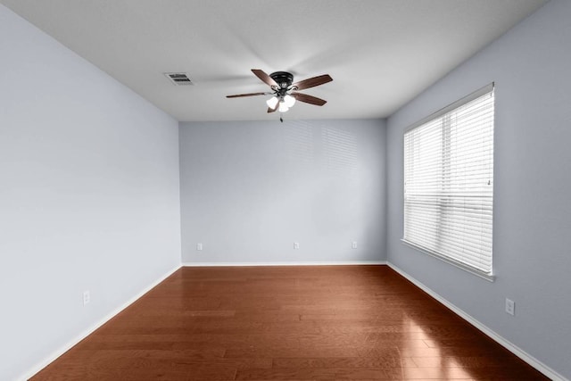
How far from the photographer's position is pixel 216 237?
4.36 m

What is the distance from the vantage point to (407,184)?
363cm

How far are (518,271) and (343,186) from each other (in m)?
2.68

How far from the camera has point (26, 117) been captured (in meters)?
1.76

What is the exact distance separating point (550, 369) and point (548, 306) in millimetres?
424

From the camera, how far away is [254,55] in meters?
2.21

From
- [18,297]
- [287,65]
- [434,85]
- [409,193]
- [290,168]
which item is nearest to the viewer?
[18,297]

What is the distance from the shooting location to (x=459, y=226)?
249 centimetres

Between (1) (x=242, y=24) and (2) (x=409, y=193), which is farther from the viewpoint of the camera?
(2) (x=409, y=193)

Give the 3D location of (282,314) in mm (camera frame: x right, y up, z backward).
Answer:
(-34, -1336, -2584)

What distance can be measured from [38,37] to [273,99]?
6.25ft

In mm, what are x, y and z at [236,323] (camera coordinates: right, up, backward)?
(-491, -1342, -2422)

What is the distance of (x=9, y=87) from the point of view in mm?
1663

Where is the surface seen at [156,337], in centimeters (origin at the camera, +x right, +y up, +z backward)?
(-119, -135, -221)

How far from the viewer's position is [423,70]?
8.32ft

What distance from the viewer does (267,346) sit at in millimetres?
2049

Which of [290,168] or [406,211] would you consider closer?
[406,211]

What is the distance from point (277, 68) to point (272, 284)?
9.15 feet

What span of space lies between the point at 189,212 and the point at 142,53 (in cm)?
277

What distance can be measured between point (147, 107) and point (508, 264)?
14.4ft

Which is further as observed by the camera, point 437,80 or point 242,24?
point 437,80

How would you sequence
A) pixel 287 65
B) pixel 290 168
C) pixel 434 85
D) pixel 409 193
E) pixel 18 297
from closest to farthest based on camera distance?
pixel 18 297
pixel 287 65
pixel 434 85
pixel 409 193
pixel 290 168

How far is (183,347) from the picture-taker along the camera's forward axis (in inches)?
81.1
